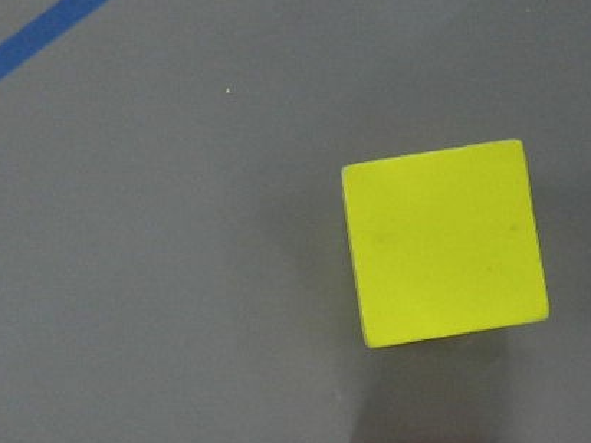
[request] Estimate the yellow block at (440, 220)'s real width, not how big it looks in the image. Reply in plain English.
[reply] Maybe 49 mm.
[request] What's the camera's distance to the yellow block at (440, 220)? Reply in plain English.
[reply] Somewhere near 176 mm.
